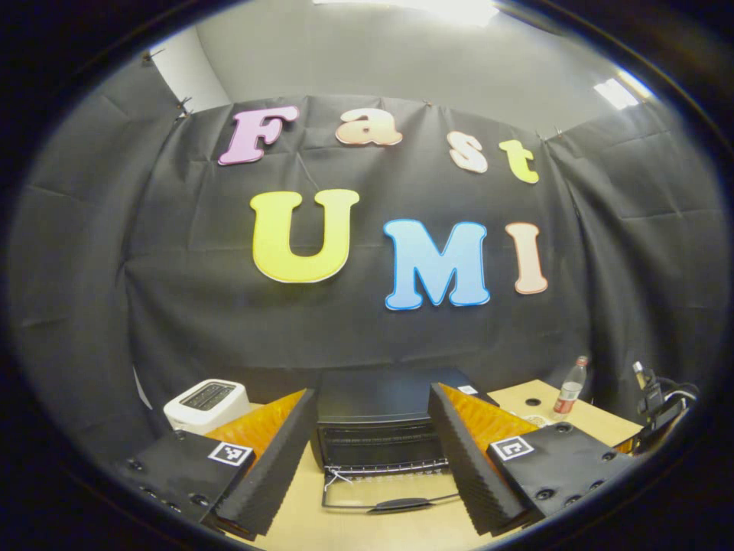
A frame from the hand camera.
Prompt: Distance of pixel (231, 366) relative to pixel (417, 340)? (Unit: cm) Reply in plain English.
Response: Pixel (231, 366) lies at a distance from pixel (417, 340) of about 60.1 cm.

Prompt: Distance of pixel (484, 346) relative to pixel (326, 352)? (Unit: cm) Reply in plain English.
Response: Pixel (484, 346) lies at a distance from pixel (326, 352) of about 53.3 cm.

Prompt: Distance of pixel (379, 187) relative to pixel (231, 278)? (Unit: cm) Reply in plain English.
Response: Pixel (379, 187) lies at a distance from pixel (231, 278) of about 58.2 cm.

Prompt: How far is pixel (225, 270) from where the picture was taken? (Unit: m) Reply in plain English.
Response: The distance between the lens and pixel (225, 270) is 0.663 m.

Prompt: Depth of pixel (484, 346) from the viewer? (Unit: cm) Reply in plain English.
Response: The camera sees pixel (484, 346) at a depth of 74.6 cm.

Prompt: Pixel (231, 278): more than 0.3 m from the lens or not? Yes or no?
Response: yes

